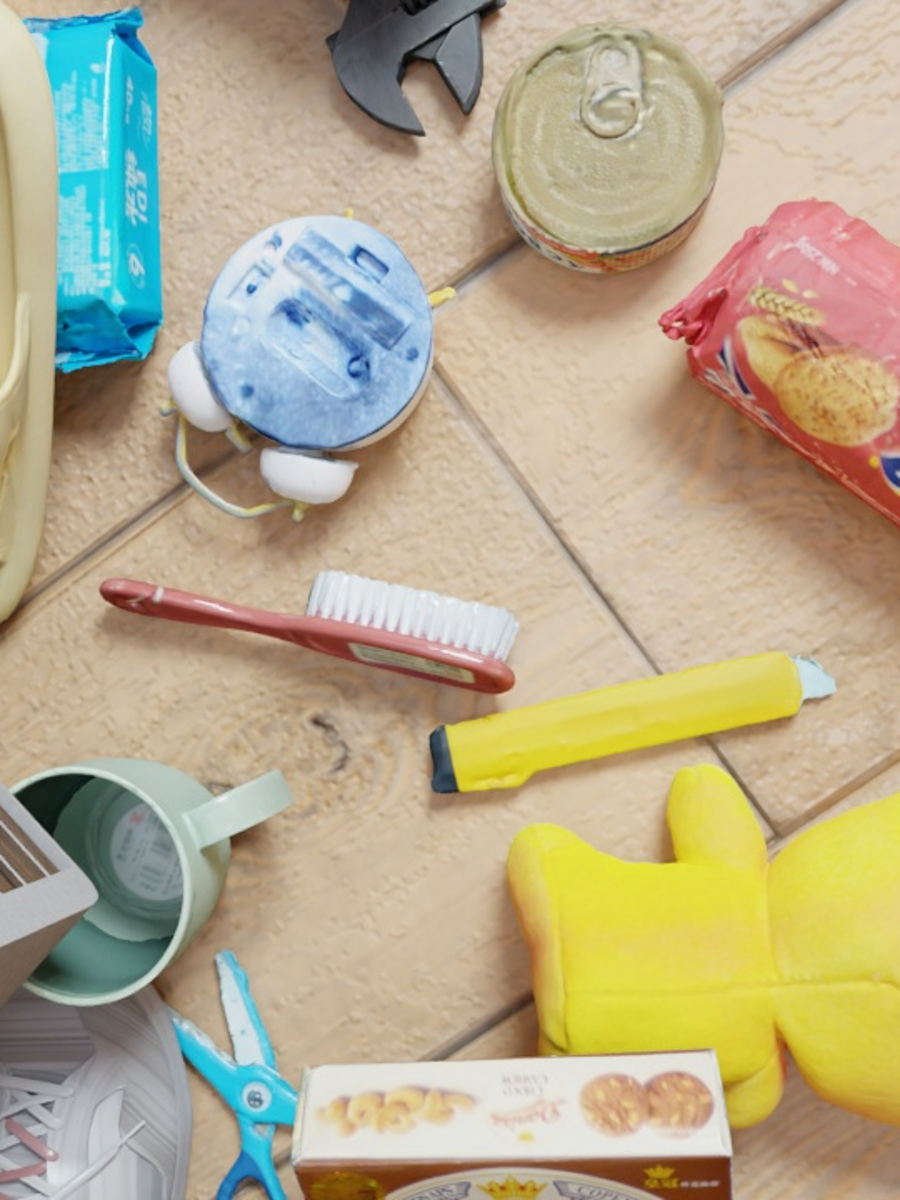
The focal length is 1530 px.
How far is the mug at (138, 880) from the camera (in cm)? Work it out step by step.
Edges: (13, 794), (291, 794)
Actual size parallel to the image plane ~ 10.6 cm
Size in the image = 291 - 13 = 278 px
Depth = focal length * actual size / size in the image = 1530 * 10.6 / 278 = 58.3 cm
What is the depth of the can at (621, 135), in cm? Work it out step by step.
Edges: (607, 25), (607, 274)
Actual size parallel to the image plane ~ 9.5 cm
Size in the image = 274 - 25 = 249 px
Depth = focal length * actual size / size in the image = 1530 * 9.5 / 249 = 58.4 cm
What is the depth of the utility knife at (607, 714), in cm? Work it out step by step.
Edges: (432, 768), (828, 673)
Actual size parallel to the image plane ~ 15.8 cm
Size in the image = sqrt((828 - 432)**2 + (768 - 673)**2) = 407 px
Depth = focal length * actual size / size in the image = 1530 * 15.8 / 407 = 59.4 cm
